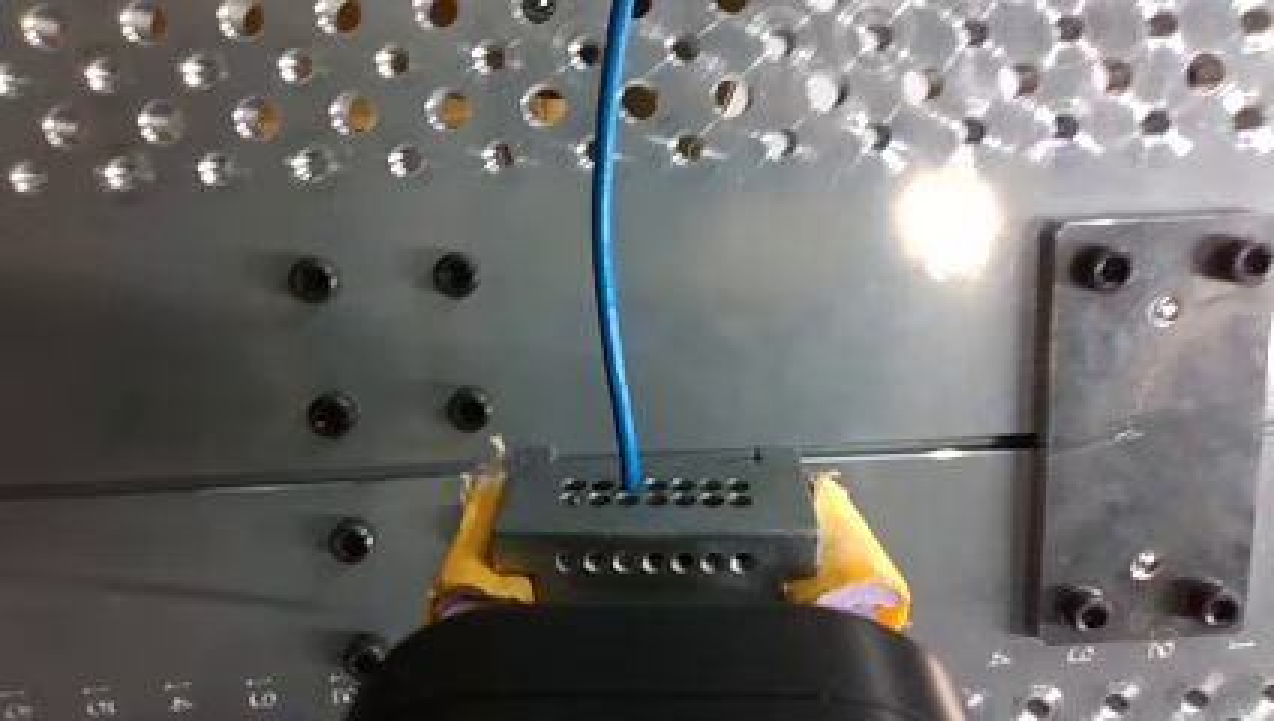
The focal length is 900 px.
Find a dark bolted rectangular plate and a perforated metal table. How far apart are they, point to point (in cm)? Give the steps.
Dark bolted rectangular plate: at (1149, 419), depth ≈ 20.5 cm
Perforated metal table: at (181, 340), depth ≈ 20.1 cm
Gap across the image ≈ 21.7 cm
Depth gap = 20.5 - 20.1 = 0.4 cm
Total distance = √(gap across the image² + depth gap²) = √(21.7² + 0.4²) = 21.7 cm
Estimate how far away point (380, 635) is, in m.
0.218
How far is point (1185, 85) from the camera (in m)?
0.193
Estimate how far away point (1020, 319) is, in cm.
20.4
